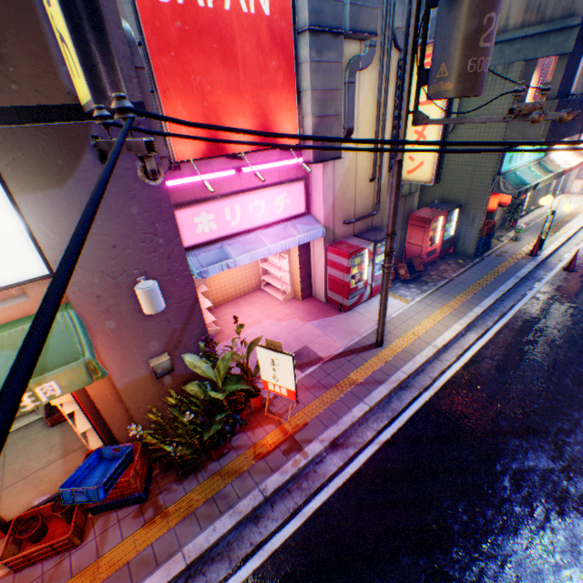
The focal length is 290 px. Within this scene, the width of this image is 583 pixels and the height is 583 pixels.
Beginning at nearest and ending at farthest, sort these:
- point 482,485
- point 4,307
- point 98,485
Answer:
point 4,307 → point 98,485 → point 482,485

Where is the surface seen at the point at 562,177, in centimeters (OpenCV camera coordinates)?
(1771, -747, 1905)

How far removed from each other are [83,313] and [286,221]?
5726 mm

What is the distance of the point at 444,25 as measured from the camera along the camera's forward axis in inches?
159

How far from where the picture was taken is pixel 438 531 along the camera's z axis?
4566 mm

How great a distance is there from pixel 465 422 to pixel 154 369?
6215 millimetres

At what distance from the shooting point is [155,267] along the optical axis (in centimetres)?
432

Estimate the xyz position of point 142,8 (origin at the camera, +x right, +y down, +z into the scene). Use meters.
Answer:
(-2.24, -4.26, 4.39)

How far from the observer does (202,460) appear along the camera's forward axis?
5.61 metres

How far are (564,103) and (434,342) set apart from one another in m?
8.73

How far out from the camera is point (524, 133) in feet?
31.2

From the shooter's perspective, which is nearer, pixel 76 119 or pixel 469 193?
pixel 76 119

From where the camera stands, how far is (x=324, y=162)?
23.7 feet

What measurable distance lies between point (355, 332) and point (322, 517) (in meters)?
4.74

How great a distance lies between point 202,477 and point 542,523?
18.4 ft

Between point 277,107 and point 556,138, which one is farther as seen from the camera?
point 556,138

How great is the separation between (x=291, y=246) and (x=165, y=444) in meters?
5.39

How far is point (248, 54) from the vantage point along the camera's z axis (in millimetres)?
5508

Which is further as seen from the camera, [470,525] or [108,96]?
[470,525]

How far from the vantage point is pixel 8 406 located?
22.1 inches

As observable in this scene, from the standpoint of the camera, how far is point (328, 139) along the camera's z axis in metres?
2.29

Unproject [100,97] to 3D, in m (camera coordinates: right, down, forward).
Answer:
(-1.74, -1.77, 2.66)

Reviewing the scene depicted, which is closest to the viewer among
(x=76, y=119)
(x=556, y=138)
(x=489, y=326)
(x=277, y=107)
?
(x=76, y=119)
